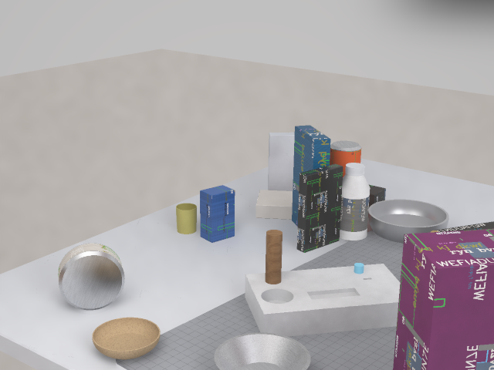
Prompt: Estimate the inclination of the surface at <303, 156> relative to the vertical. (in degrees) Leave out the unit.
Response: 0

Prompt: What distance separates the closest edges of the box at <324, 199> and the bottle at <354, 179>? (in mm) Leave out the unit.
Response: 6

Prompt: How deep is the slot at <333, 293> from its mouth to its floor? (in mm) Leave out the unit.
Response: 6

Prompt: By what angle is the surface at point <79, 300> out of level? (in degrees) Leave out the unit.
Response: 90

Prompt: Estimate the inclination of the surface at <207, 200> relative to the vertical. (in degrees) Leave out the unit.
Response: 0

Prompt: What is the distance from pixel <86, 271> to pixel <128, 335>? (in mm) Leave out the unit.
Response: 108

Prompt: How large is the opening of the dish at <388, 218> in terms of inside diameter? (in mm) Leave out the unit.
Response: 124

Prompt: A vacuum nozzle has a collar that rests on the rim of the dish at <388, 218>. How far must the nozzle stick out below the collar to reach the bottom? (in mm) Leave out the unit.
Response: 24

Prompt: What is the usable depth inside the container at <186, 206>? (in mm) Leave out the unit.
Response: 39

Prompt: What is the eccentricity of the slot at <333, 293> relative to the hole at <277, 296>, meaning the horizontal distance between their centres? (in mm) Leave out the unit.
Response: 73

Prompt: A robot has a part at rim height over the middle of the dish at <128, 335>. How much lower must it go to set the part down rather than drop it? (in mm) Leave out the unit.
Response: 16

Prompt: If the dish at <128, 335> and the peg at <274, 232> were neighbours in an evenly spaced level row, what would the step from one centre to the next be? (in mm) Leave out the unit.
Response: 213

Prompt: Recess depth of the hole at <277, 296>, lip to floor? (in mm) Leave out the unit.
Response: 17

